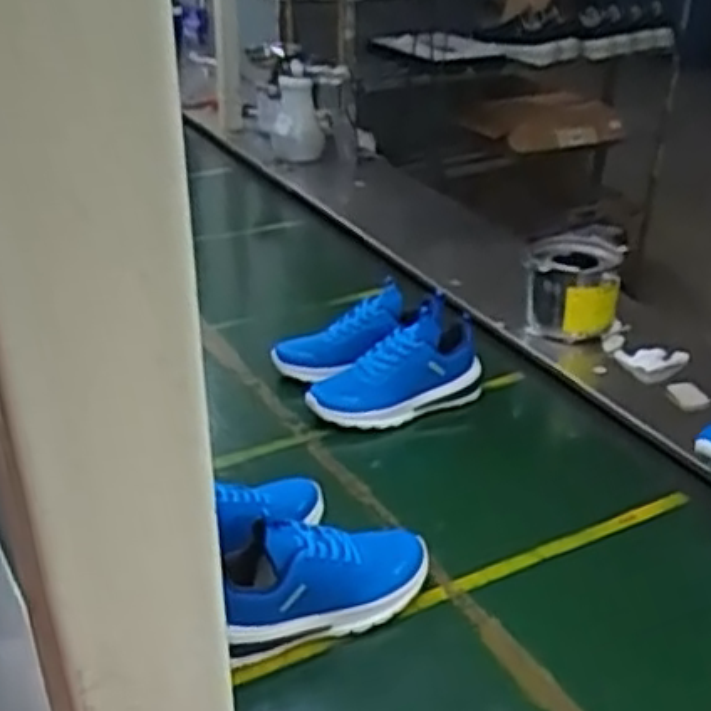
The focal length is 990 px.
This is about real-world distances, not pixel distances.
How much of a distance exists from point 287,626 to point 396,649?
0.118 meters

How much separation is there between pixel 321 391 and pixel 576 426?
37.9 cm

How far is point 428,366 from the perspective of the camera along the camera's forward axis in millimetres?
1362

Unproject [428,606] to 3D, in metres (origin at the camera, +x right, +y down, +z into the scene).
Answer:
(0.078, 0.266, 1.017)

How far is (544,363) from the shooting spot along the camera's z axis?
4.923 ft

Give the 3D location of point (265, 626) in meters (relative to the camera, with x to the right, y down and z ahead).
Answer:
(-0.084, 0.257, 0.920)

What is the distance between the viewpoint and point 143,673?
0.238m

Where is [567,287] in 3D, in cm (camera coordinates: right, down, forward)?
(32.9, -10.2, 152.0)

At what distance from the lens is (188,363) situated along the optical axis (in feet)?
0.675

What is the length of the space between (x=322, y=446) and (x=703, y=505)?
49.4cm

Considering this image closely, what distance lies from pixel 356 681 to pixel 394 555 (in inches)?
5.55

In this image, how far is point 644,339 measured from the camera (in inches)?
59.63

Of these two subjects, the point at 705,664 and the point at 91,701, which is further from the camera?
the point at 705,664

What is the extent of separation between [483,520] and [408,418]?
22.6 centimetres

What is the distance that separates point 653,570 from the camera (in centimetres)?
111.7

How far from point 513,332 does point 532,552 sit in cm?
54.0

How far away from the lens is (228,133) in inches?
97.84

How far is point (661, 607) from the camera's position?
1083mm

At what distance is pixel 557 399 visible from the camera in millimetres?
1480

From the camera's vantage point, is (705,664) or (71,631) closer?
(71,631)
